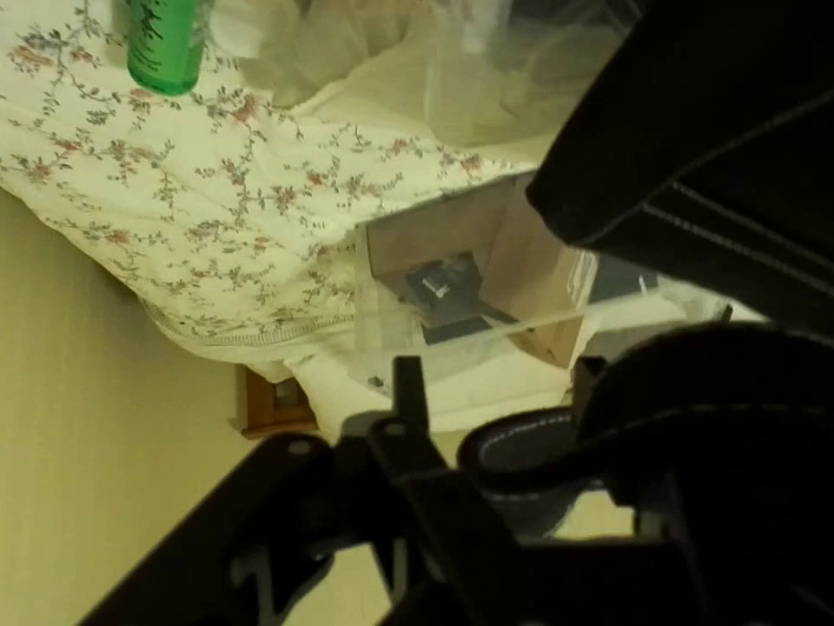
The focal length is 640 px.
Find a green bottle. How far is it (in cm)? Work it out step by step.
Position in the image: (167, 43)
Opposite edges: (128, 48), (204, 48)
Apparent size = 204 − 128 = 76 px
Real size ≈ 7.0 cm
Depth = focal length × real size / apparent size = 640 × 7.0 / 76 = 58.9 cm
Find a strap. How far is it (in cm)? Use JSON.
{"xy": [695, 418], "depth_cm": 12.4}
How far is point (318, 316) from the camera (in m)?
1.246
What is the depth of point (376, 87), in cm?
55.9
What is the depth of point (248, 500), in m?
0.103
